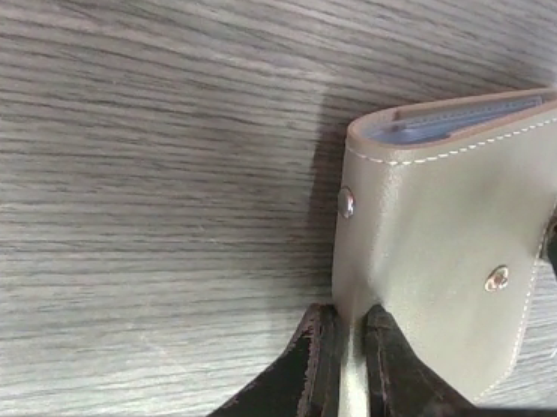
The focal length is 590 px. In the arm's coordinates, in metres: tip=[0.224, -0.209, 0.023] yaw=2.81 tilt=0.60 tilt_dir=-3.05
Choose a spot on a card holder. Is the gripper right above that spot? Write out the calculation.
Card holder: pixel (445, 239)
Going straight down, the gripper lands at: (324, 292)
Error right in the picture ≈ 0.022 m
Error up in the picture ≈ 0.021 m
Picture right, in the arm's axes = (cos(yaw), sin(yaw)) = (cos(2.81), sin(2.81)) = (-0.946, 0.326)
Picture up, in the arm's axes = (-sin(yaw), cos(yaw)) = (-0.326, -0.946)
Move = error right · picture right + error up · picture up = 0.022 · (-0.946, 0.326) + 0.021 · (-0.326, -0.946) = (-0.028, -0.013) m
New position = tip + move = (0.224, -0.209) + (-0.028, -0.013) = (0.196, -0.222) m
Distance to move = √((-0.028)² + (-0.013)²) = 0.031 m
Lined up (within 0.02 m)? 0.031 ≥ 0.02, so no
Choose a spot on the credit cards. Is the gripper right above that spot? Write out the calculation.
Credit cards: pixel (460, 114)
Going straight down, the gripper lands at: (324, 292)
Error right in the picture ≈ 0.031 m
Error up in the picture ≈ 0.048 m
Picture right, in the arm's axes = (cos(yaw), sin(yaw)) = (cos(2.81), sin(2.81)) = (-0.946, 0.326)
Picture up, in the arm's axes = (-sin(yaw), cos(yaw)) = (-0.326, -0.946)
Move = error right · picture right + error up · picture up = 0.031 · (-0.946, 0.326) + 0.048 · (-0.326, -0.946) = (-0.045, -0.035) m
New position = tip + move = (0.224, -0.209) + (-0.045, -0.035) = (0.179, -0.244) m
Distance to move = √((-0.045)² + (-0.035)²) = 0.057 m
Lined up (within 0.02 m)? 0.057 ≥ 0.02, so no
